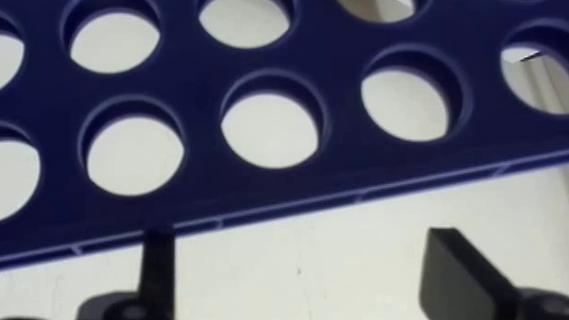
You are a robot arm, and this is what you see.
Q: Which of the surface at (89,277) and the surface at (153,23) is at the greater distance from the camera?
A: The surface at (89,277).
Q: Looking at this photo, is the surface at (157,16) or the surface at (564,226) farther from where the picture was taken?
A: The surface at (564,226).
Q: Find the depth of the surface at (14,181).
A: 32.1 centimetres.
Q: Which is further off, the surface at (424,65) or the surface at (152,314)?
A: The surface at (424,65).
